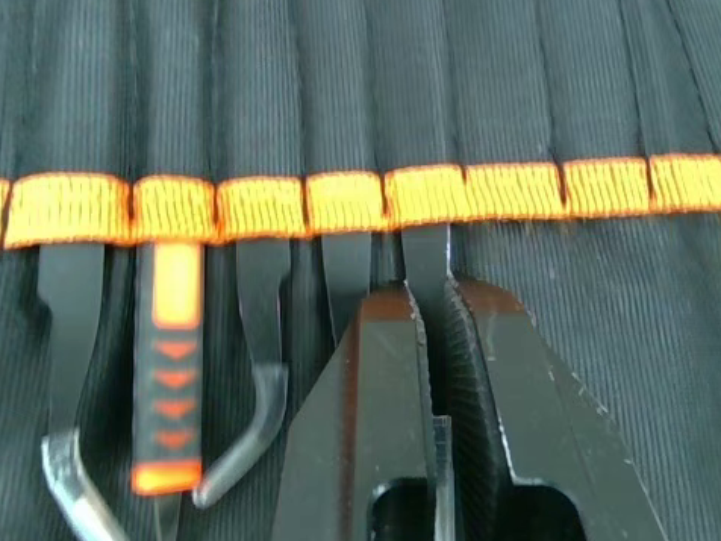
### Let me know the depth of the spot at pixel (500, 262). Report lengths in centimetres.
Approximately 10.1 centimeters.

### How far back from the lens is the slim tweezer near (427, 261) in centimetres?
9.8 centimeters, roughly.

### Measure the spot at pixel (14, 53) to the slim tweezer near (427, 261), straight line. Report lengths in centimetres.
I'd say 7.7 centimeters.

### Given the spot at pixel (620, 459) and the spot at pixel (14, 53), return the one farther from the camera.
Looks like the spot at pixel (14, 53).

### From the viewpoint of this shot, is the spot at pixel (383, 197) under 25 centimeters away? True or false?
true

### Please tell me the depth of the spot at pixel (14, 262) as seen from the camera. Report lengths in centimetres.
9.2 centimeters.

